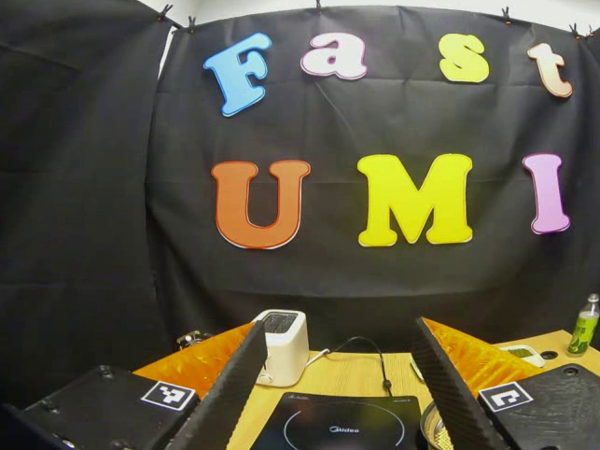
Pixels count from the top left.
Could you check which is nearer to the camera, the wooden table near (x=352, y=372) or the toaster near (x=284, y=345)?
the toaster
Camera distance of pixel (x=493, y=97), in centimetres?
78.7 cm
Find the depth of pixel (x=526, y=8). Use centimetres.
71.1 cm
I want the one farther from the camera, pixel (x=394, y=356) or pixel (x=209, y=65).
pixel (x=209, y=65)
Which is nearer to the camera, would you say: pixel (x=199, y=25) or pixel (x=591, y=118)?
pixel (x=591, y=118)
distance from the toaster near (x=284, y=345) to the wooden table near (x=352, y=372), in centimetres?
24.2 cm
